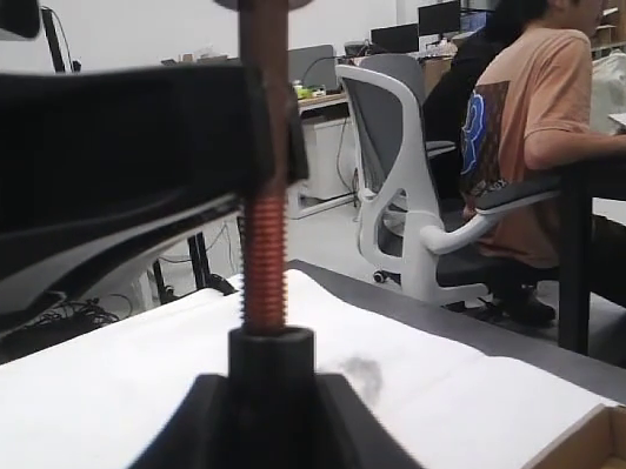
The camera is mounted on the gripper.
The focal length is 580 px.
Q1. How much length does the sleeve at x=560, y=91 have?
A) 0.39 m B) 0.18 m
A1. B

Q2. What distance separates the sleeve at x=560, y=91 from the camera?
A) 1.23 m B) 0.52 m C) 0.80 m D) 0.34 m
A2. A

